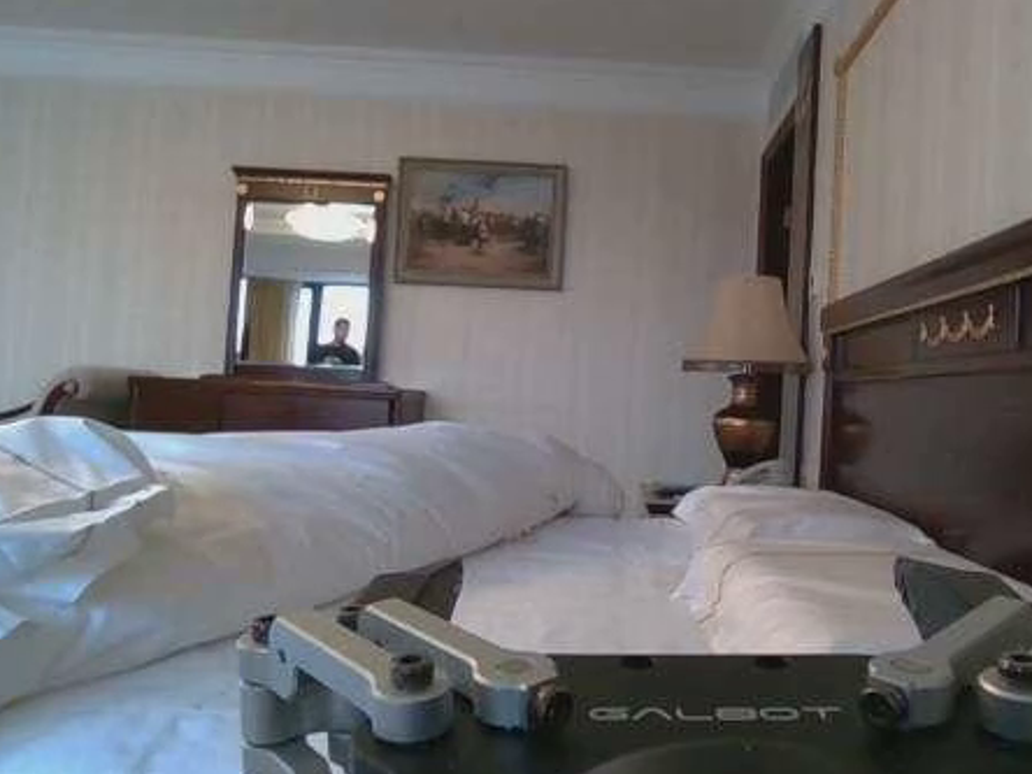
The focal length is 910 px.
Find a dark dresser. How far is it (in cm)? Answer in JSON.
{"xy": [201, 405], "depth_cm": 377.6}
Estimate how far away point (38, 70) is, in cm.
427.3
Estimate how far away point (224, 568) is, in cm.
107.0
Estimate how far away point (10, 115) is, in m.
4.263
